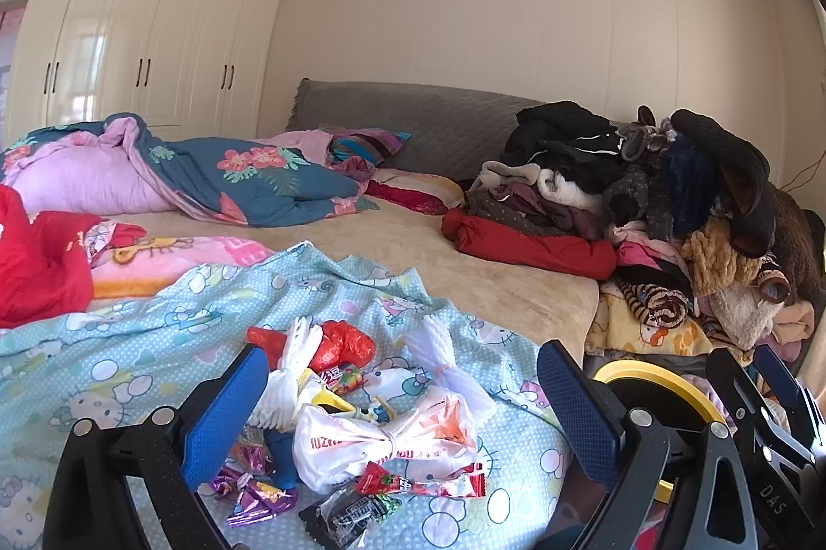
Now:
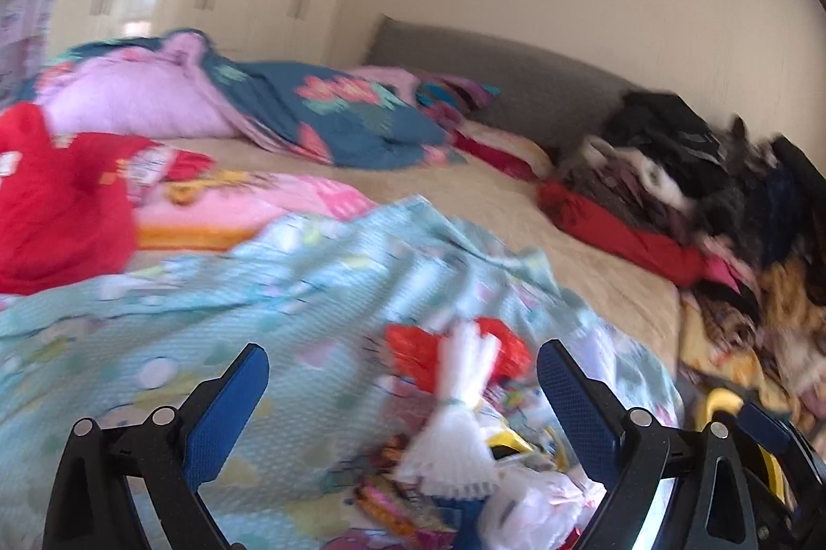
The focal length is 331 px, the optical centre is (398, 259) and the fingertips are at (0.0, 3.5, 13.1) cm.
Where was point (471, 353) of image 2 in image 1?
[298, 337]
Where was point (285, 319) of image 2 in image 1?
[191, 336]
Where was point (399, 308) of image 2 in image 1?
[270, 321]
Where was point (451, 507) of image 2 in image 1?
[274, 441]
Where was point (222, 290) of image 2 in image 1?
[149, 318]
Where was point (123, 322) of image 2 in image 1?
[83, 343]
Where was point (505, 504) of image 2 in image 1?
[296, 436]
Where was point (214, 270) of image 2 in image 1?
[144, 307]
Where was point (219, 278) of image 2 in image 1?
[147, 311]
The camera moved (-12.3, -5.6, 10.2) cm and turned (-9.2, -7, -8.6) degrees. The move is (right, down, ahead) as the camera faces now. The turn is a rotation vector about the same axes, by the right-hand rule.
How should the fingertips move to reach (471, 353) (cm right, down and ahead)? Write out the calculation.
Match in image 1: (298, 337)
Lens distortion: too large to triangulate
Depth ≈ 23.7 cm
Right of the camera ≈ 5.5 cm
Down from the camera ≈ 7.1 cm
From the fingertips = (right, down, depth) − fingertips = (5.5, 7.1, 23.7) − (0.0, 3.5, 13.1) = (5.5, 3.6, 10.6) cm
Would the fingertips close on that exact spot? no
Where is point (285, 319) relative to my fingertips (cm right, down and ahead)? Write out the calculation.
Match in image 1: (191, 336)
Lens distortion: too large to triangulate
Depth ≈ 29.7 cm
Right of the camera ≈ -10.7 cm
Down from the camera ≈ 5.8 cm
From the fingertips = (right, down, depth) − fingertips = (-10.7, 5.8, 29.7) − (0.0, 3.5, 13.1) = (-10.7, 2.3, 16.6) cm
Would the fingertips close on that exact spot? no
